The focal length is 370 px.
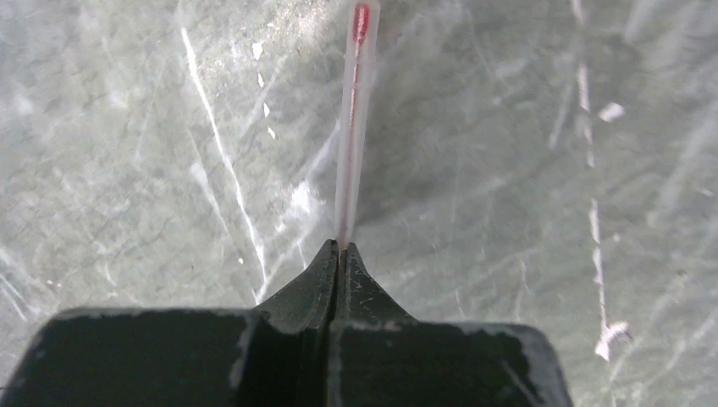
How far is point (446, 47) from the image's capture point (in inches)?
4.79

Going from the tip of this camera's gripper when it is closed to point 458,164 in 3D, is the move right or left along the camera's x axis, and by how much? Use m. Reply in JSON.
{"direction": "right", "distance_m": 0.046}

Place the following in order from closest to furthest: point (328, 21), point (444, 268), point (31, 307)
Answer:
point (328, 21) → point (444, 268) → point (31, 307)

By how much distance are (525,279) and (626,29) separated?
0.109m

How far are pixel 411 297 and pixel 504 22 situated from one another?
12.6 cm

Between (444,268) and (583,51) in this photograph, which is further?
(444,268)

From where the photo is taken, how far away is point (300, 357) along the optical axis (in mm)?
48

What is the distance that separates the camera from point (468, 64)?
124 mm

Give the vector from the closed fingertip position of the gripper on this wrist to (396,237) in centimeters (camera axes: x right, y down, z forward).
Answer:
(2.3, -0.3, 1.5)

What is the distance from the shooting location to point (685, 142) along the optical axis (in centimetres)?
13.7

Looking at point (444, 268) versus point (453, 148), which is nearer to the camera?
point (453, 148)

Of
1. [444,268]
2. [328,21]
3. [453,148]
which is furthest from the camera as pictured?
[444,268]

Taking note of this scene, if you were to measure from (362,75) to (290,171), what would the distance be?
47mm

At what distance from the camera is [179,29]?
0.120 metres

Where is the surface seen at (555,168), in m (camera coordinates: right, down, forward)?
(0.078, -0.015, 0.144)

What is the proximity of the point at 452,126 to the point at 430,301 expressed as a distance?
92 mm

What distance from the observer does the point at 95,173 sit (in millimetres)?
149

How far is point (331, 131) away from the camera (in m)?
0.138

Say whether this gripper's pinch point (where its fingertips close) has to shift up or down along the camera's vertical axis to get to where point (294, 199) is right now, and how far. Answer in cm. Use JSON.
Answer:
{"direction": "up", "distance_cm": 2.0}

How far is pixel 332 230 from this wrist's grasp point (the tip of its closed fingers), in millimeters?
15

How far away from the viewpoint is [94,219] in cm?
16.2

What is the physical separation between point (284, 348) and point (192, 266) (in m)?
0.150

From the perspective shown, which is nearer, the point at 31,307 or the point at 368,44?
the point at 368,44

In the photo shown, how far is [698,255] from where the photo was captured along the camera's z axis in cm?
16.5

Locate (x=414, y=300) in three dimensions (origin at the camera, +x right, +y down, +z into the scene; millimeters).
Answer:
(28, 48, 184)

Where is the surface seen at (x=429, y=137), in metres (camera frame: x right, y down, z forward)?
(0.027, -0.026, 0.138)
